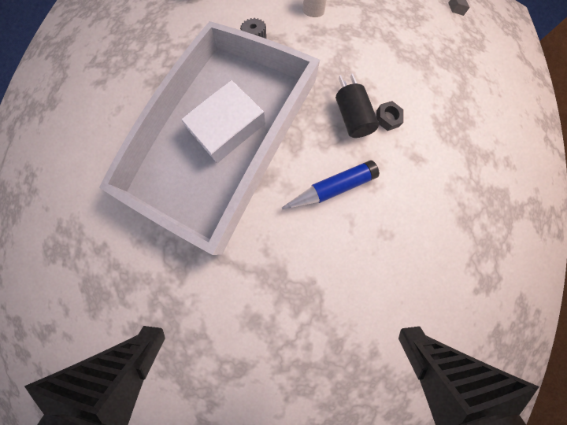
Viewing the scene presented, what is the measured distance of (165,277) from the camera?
25.7cm

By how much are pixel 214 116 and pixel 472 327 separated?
339mm

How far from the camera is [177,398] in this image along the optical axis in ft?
0.79

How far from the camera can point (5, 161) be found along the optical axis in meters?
0.27

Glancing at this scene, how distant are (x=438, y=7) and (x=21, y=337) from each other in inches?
28.57

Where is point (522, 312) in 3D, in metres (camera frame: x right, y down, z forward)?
(0.290, 0.121, 0.256)

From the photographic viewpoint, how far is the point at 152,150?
270 millimetres

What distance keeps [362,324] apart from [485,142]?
25.2 centimetres

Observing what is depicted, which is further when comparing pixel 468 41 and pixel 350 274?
pixel 468 41

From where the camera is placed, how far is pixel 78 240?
259 mm

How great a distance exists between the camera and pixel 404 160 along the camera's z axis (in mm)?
276

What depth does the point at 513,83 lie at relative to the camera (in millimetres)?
297

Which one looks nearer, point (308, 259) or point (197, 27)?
point (308, 259)

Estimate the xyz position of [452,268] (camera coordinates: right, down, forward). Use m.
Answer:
(0.174, 0.058, 0.263)

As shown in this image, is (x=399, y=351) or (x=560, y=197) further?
(x=560, y=197)

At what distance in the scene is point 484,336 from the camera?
0.25 meters

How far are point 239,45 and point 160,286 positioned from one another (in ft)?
0.83

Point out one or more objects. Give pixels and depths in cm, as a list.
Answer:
- box [224,120]: 24.5 cm
- nut [394,112]: 27.7 cm
- block [459,6]: 29.4 cm
- tray [182,163]: 26.9 cm
- charger [356,109]: 24.9 cm
- gear [254,27]: 27.5 cm
